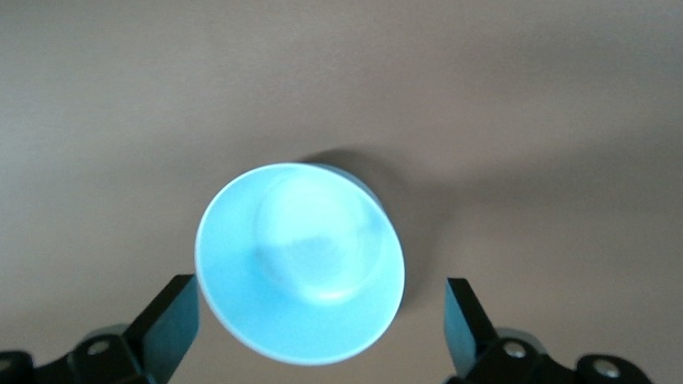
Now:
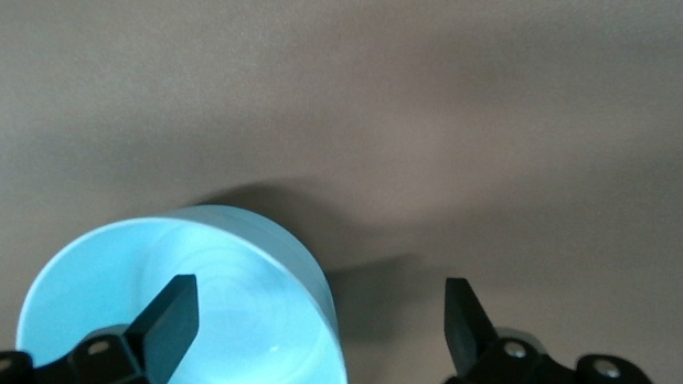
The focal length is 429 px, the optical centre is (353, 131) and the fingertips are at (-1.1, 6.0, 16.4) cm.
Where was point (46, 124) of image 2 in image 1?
[194, 113]
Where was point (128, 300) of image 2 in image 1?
[249, 235]
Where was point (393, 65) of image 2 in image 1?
[429, 66]
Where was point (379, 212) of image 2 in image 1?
[426, 170]
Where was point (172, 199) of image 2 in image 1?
[279, 159]
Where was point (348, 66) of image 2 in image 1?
[397, 68]
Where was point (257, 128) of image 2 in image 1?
[337, 111]
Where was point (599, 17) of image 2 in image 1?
[596, 27]
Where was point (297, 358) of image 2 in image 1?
[364, 271]
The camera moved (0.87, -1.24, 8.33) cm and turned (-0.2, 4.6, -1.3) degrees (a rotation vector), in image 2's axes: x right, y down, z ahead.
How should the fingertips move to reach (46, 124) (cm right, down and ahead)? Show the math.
Match in image 1: (194, 113)
Lens distortion: small
Corrected for the turn = (194, 113) rotated by (0.2, -4.6, 1.3) degrees = (154, 107)
Shift in x = 154 - 46 = 108 px
Pixels from centre = 154 - 353 = -199 px
Depth = (focal length · move right - pixels from centre · move ahead) / shift = (429 · 0.87 - (-199) · 8.33) / 108 = (373.23 - (-1657.67)) / 108 = 2030.9 / 108 = 18.8 cm
Right of the camera = (x - centre x) · depth / focal length = (46 - 353) · 18.8 / 429 = -13.5 cm
Down from the camera = (y - centre y) · depth / focal length = (124 - 131) · 18.8 / 429 = -0.3 cm
From the fingertips = (right, down, depth) - fingertips = (-13.5, -0.3, 18.8) - (-1.1, 6.0, 16.4) = (-12.4, -6.3, 2.4) cm
Between the fingers? no
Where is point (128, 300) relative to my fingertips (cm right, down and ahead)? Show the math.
Match in image 1: (249, 235)
Lens distortion: small
Corrected for the turn = (249, 235) rotated by (0.2, -4.6, 1.3) degrees = (209, 233)
Shift in x = 209 - 128 = 81 px
Pixels from centre = 209 - 353 = -144 px
Depth = (focal length · move right - pixels from centre · move ahead) / shift = (429 · 0.87 - (-144) · 8.33) / 81 = (373.23 - (-1199.52)) / 81 = 1572.75 / 81 = 19.4 cm
Right of the camera = (x - centre x) · depth / focal length = (128 - 353) · 19.4 / 429 = -10.2 cm
Down from the camera = (y - centre y) · depth / focal length = (300 - 131) · 19.4 / 429 = 7.6 cm
From the fingertips = (right, down, depth) - fingertips = (-10.2, 7.6, 19.4) - (-1.1, 6.0, 16.4) = (-9.1, 1.6, 3.0) cm
Between the fingers? no
